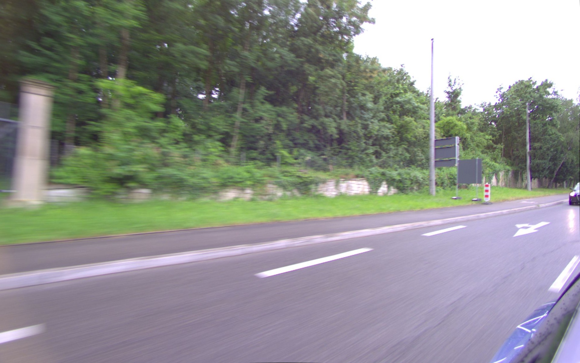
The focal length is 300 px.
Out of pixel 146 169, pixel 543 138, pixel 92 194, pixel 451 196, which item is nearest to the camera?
pixel 92 194

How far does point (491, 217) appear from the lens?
13169mm

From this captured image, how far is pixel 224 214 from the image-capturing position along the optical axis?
9667 millimetres

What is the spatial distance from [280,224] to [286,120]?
10.0m

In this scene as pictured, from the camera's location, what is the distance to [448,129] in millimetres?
33663

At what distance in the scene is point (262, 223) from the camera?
30.4 ft

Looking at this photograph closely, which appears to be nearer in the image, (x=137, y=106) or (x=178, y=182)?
(x=178, y=182)

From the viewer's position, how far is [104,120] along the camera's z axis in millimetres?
11942

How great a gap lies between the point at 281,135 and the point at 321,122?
118 inches

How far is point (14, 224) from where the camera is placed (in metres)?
6.52

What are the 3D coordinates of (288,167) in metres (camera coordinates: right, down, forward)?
(0.13, -0.51, 15.38)

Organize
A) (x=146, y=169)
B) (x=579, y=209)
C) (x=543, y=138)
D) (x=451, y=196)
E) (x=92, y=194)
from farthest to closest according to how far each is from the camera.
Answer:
(x=543, y=138), (x=451, y=196), (x=579, y=209), (x=146, y=169), (x=92, y=194)

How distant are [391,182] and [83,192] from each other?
18.1 meters

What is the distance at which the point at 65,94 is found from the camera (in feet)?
39.3

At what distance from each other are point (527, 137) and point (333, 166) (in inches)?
1477

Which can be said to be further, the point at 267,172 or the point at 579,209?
the point at 579,209

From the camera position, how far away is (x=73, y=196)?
9192 millimetres

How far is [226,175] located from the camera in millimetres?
12512

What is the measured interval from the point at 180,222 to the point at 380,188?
1521 centimetres

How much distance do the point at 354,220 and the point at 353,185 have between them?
841 centimetres

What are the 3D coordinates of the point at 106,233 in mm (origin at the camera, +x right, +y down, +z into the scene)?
(-4208, 1258, 7016)

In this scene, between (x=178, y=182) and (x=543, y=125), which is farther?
(x=543, y=125)

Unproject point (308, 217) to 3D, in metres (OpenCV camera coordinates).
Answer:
(0.79, 1.35, 10.56)
